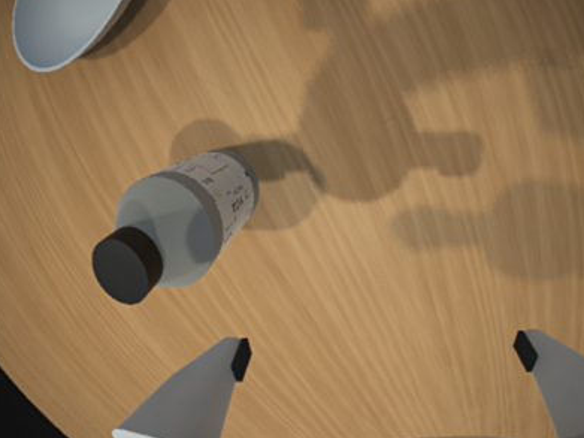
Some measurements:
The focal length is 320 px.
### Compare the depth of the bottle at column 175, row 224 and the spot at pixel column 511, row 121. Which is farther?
The spot at pixel column 511, row 121.

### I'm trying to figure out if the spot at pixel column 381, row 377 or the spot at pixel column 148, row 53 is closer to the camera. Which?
The spot at pixel column 148, row 53.

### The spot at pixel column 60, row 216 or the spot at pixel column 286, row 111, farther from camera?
The spot at pixel column 60, row 216.

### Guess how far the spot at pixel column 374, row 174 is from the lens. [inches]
8.4 inches.

